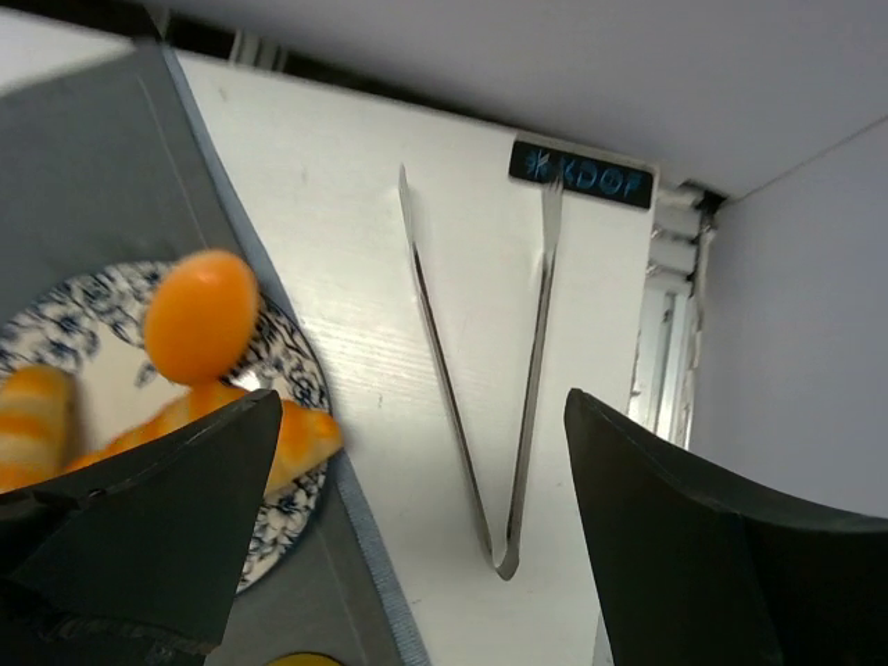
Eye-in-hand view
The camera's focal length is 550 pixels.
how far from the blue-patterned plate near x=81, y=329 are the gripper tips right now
Approximately 29.4 cm
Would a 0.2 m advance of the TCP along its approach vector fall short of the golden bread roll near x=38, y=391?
No
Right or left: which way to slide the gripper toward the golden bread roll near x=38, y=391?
Left
